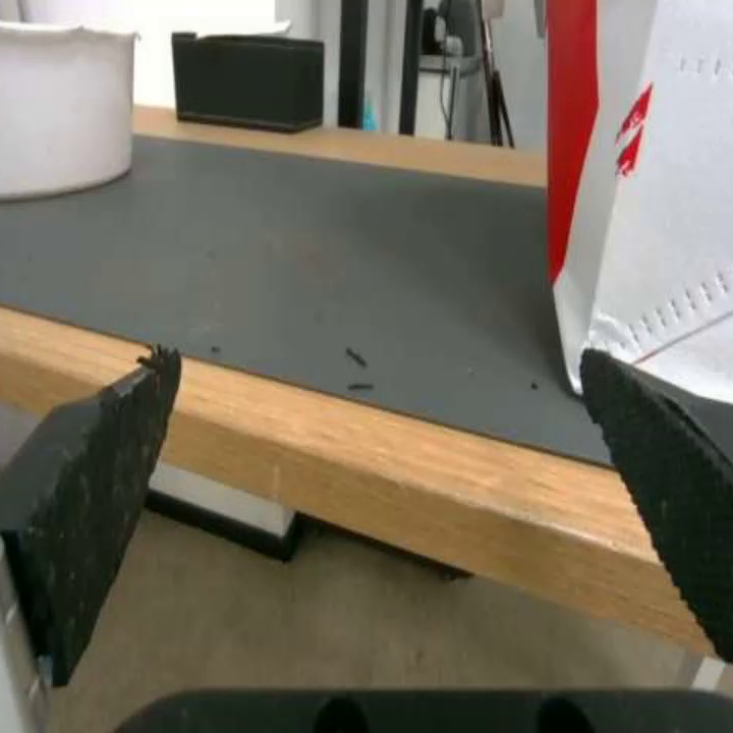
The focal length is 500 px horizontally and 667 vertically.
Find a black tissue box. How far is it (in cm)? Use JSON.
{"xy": [260, 82], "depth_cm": 71.9}
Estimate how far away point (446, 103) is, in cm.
182.5
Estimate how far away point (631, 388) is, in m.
0.11
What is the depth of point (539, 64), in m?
2.59
